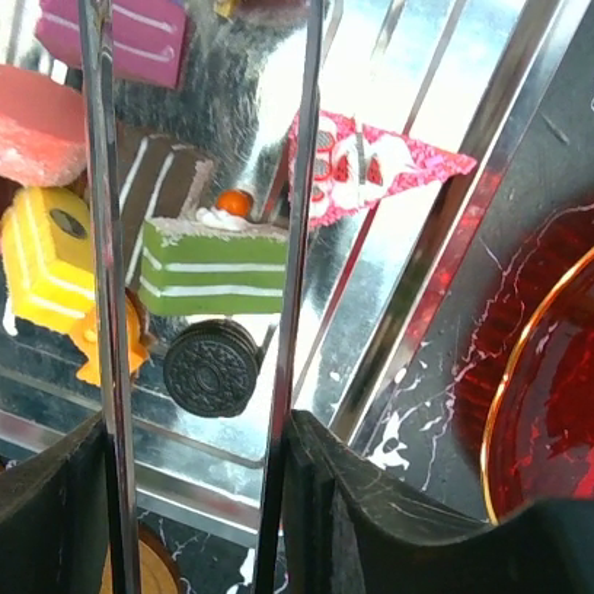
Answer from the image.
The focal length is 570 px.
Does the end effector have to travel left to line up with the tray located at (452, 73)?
No
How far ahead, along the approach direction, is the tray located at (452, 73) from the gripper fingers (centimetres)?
15.1 centimetres more.
